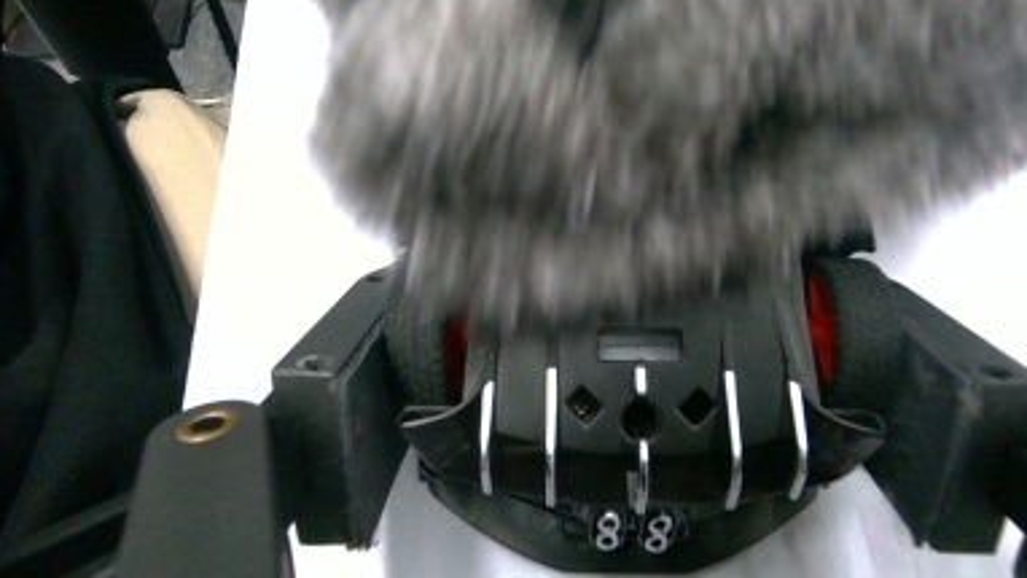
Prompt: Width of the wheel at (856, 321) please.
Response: 10 mm

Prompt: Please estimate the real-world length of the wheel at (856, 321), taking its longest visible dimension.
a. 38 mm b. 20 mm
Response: b

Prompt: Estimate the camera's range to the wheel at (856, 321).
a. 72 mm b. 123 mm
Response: a

